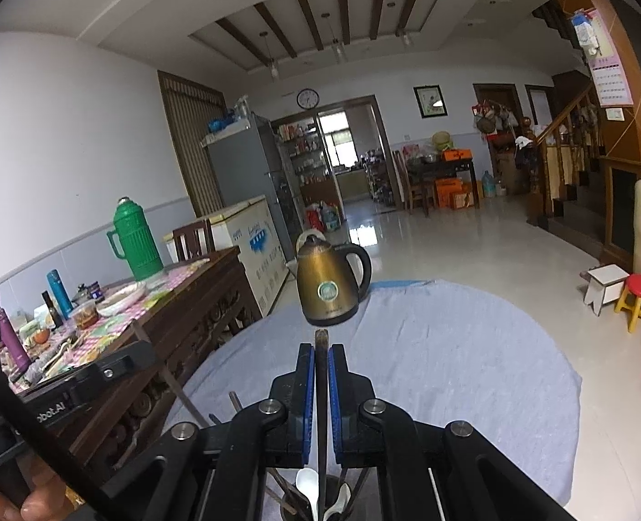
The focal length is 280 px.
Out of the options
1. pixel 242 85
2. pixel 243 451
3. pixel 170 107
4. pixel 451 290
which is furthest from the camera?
pixel 242 85

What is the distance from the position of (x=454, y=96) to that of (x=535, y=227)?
108.39 inches

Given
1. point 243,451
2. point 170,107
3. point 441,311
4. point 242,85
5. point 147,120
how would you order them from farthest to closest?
point 242,85 > point 170,107 > point 147,120 > point 441,311 > point 243,451

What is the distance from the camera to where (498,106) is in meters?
3.66

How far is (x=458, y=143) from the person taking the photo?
3.99 metres

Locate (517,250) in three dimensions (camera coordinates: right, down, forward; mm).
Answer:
(1775, -118, 2075)

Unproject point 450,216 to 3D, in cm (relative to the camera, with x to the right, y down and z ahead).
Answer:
(180.4, -63.9, 357.8)

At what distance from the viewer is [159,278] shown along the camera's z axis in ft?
2.89

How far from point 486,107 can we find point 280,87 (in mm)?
3540

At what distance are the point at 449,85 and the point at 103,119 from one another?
15.703 feet

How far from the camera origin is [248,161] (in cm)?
285.4

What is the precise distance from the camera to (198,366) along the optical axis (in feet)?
2.32

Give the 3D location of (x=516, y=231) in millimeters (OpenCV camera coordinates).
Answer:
(2093, -340, 2448)

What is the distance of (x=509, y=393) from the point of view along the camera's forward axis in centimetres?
35.0

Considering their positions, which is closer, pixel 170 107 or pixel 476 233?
pixel 170 107

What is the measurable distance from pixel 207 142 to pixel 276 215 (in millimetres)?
1203

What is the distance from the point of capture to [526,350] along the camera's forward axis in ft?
1.37

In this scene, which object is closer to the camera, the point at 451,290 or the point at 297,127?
the point at 451,290

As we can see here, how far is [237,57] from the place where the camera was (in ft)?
9.14

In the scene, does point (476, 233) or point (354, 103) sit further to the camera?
point (354, 103)

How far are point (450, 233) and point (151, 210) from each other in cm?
299.2

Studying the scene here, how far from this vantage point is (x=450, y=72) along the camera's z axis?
3574 millimetres

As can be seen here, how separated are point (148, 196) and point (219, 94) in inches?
96.79
